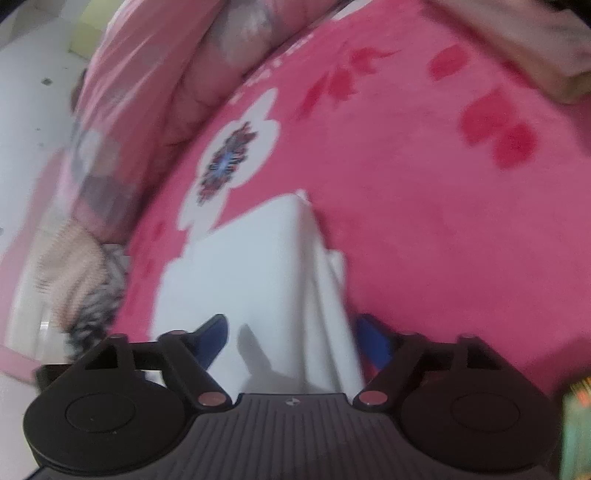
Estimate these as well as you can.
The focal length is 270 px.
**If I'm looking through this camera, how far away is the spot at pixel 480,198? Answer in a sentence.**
Looking through the camera, the spot at pixel 480,198 is about 107 mm away.

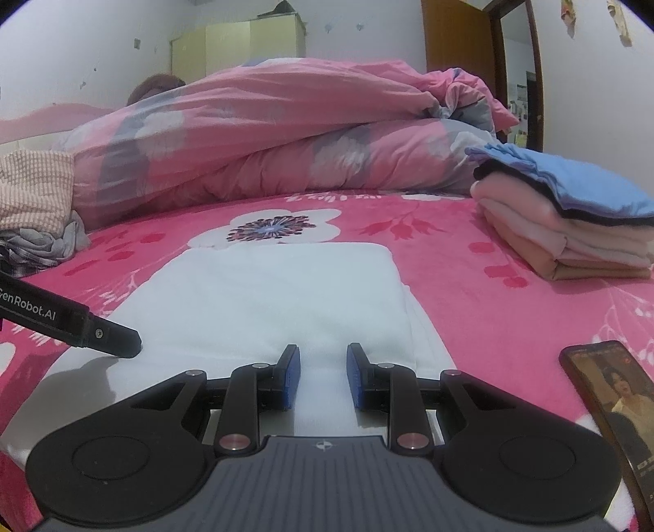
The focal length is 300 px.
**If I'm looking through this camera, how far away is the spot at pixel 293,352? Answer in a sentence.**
Looking through the camera, the spot at pixel 293,352 is about 116 mm away.

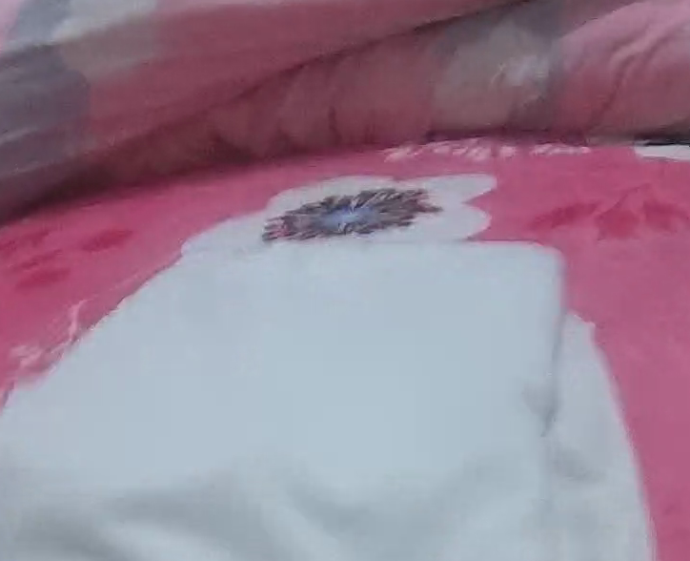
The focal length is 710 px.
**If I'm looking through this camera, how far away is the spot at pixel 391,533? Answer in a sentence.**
Looking through the camera, the spot at pixel 391,533 is about 173 mm away.

